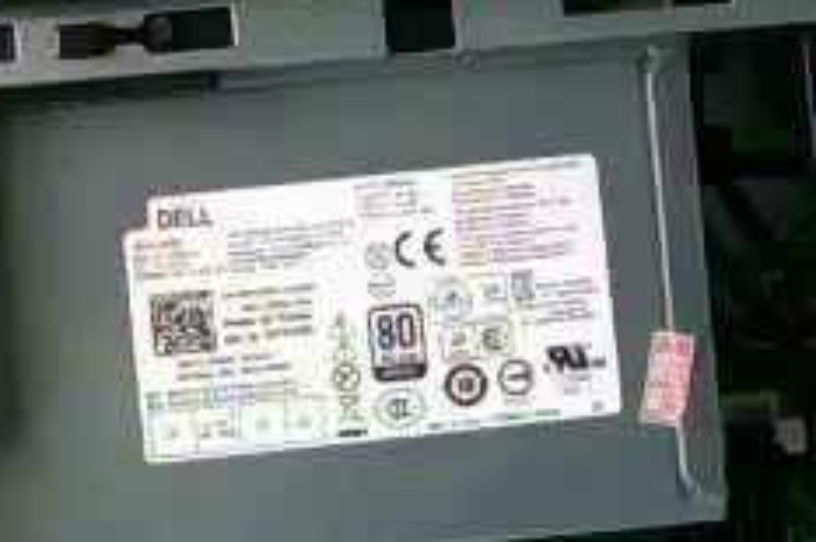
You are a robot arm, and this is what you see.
Before I do anything, I need to know how wide the white sticker at (397, 302) is.
About 0.042 m across.
What's the overall length of the white sticker at (397, 302)?
close to 0.077 m
